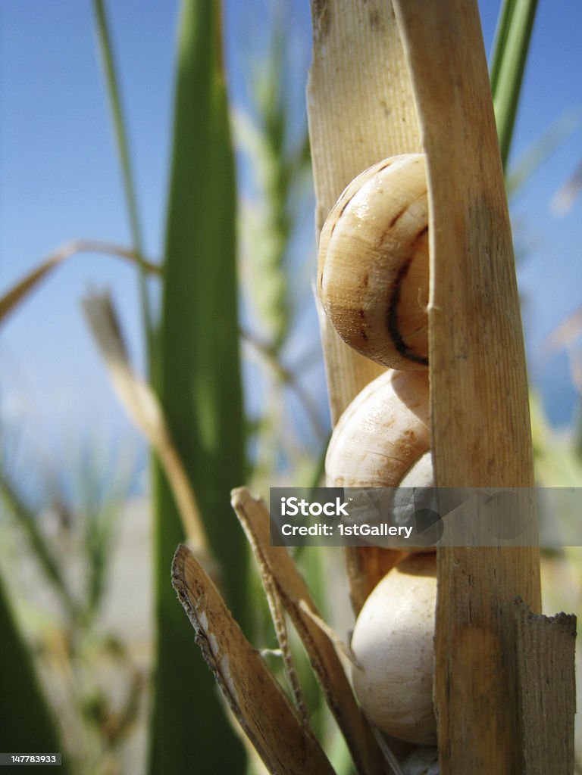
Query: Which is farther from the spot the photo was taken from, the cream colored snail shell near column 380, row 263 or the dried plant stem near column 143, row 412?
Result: The farther one is the dried plant stem.
